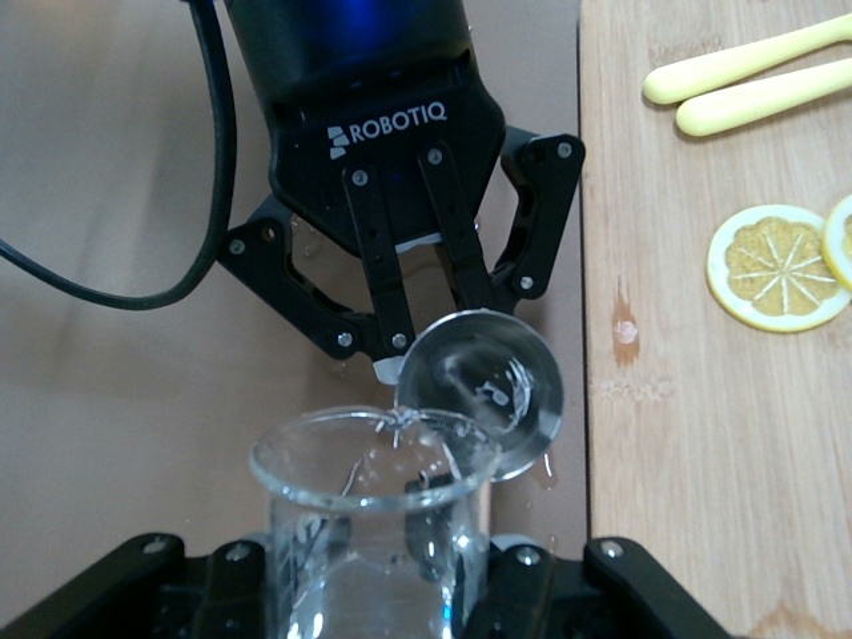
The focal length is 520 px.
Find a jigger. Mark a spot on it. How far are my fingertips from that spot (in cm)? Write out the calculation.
Where the fingertips would meet: pixel (395, 509), depth: about 16.4 cm
Jigger: pixel (483, 386), depth: about 15.2 cm
Forward = object depth - fingertip depth = 15.2 - 16.4 = -1.2 cm
Right of the fingertips: about 2.7 cm
Down from the fingertips: about -4.1 cm
Distance = sqrt(forward^2 + right^2 + down^2) = sqrt((-1.2)^2 + 2.7^2 + (-4.1)^2) = 5.1 cm
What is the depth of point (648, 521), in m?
0.209
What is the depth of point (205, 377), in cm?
30.9
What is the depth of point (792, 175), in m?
0.238
